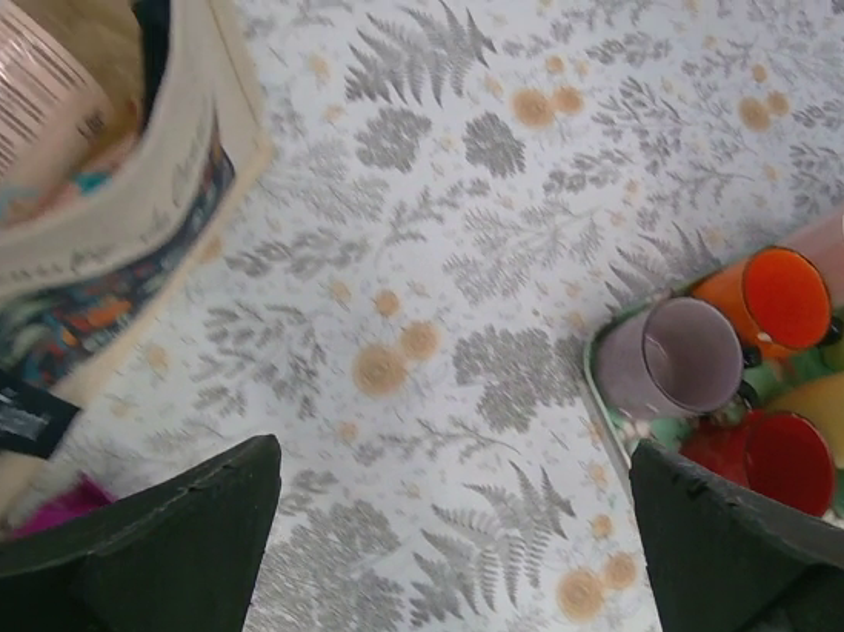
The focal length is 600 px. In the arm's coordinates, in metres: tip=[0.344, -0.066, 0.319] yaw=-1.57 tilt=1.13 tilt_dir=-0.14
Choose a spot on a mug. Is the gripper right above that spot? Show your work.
Mug: at (669, 362)
Where the gripper would land: (337, 497)
Offset right in the picture ≈ 0.274 m
Offset up in the picture ≈ 0.119 m
Picture right, in the arm's axes = (cos(yaw), sin(yaw)) = (cos(-1.57), sin(-1.57)) = (0.001, -1.000)
Picture up, in the arm's axes = (-sin(yaw), cos(yaw)) = (1.000, 0.001)
Move = offset right × picture right + offset up × picture up = 0.274 × (0.001, -1.000) + 0.119 × (1.000, 0.001) = (0.119, -0.274) m
Target = tip + move = (0.344, -0.066) + (0.119, -0.274) = (0.463, -0.340) m
Distance to move = √(0.119² + (-0.274)²) = 0.299 m
Lined up (within 0.02 m)? 0.299 ≥ 0.02, so no
